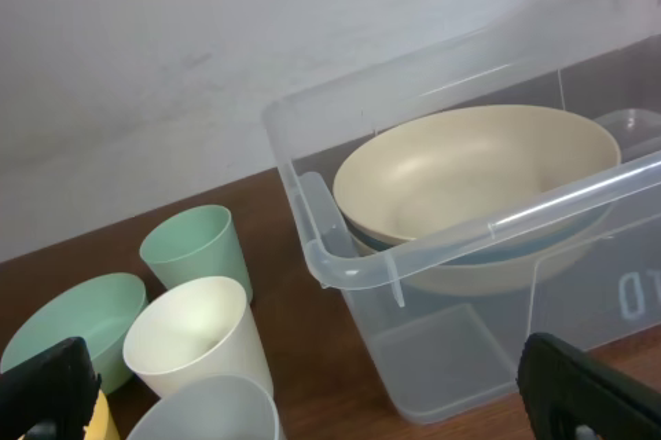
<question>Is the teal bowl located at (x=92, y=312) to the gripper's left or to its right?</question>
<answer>left</answer>
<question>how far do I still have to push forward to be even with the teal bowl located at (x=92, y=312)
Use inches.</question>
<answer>~10.0 inches</answer>
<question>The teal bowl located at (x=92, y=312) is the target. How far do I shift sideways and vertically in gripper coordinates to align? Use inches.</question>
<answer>left by 8.1 inches, down by 8.0 inches</answer>
